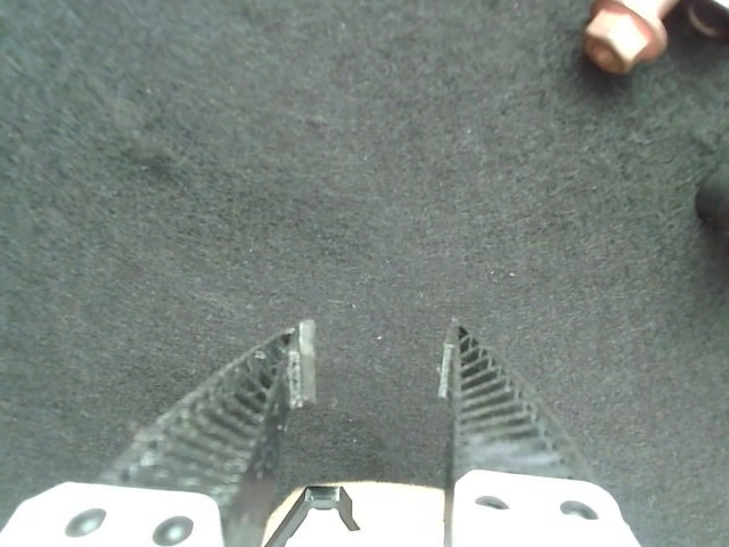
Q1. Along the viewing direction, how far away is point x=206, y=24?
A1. 13.5 cm

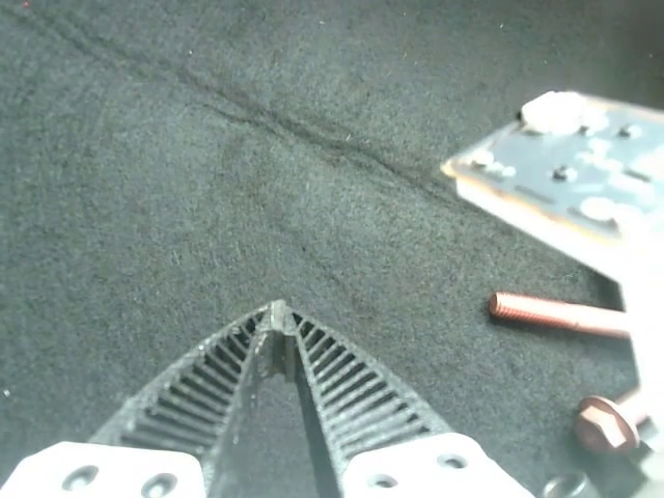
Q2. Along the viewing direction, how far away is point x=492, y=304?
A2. 17.5 cm

